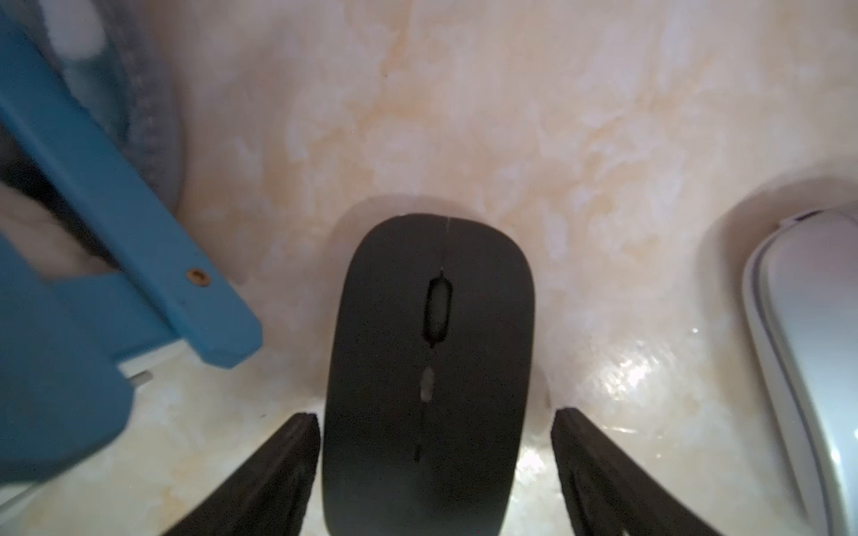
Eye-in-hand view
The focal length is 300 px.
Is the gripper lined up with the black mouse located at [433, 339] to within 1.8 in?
yes
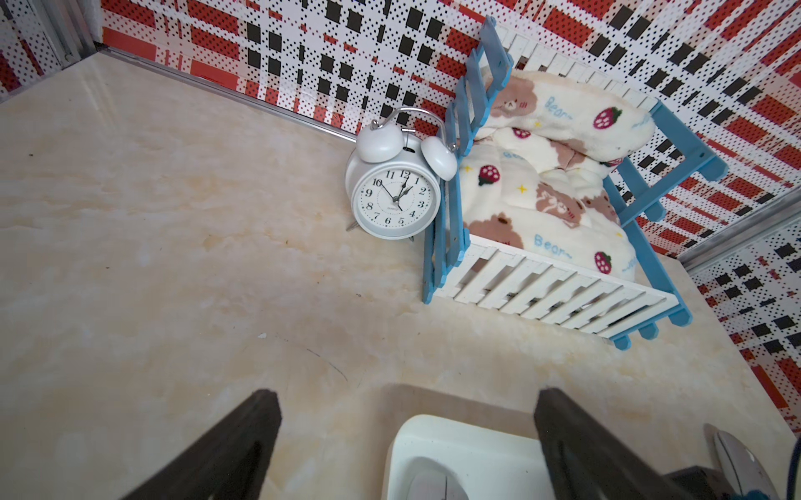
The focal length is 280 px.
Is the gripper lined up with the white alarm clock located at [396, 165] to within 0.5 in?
no
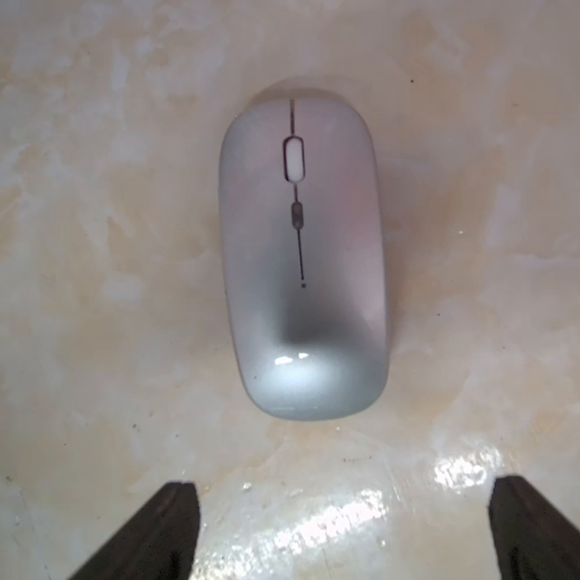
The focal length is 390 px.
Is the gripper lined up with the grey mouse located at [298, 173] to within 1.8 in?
no
